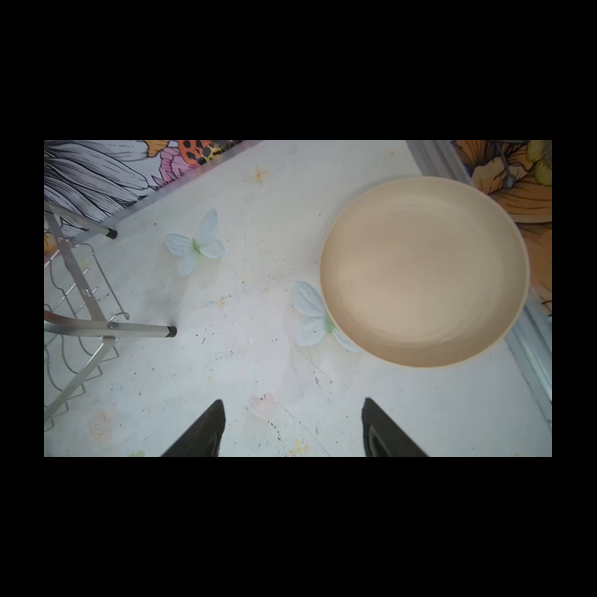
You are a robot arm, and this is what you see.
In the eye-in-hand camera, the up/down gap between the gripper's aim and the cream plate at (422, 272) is 2.9 centimeters up.
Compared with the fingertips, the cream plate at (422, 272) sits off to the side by 15.7 centimeters right.
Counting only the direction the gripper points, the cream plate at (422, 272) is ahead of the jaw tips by 14.3 centimeters.
